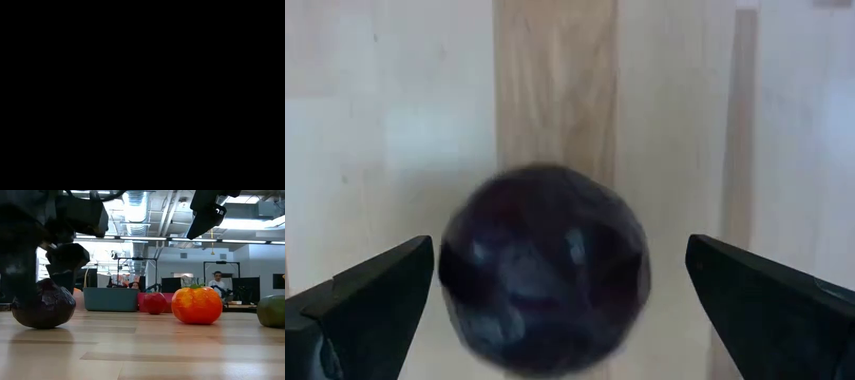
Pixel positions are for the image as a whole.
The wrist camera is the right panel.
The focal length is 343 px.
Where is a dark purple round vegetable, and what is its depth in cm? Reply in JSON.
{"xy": [545, 268], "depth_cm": 8.5}
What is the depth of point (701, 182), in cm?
13.5
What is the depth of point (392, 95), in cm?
12.7
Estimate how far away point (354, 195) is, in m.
0.13
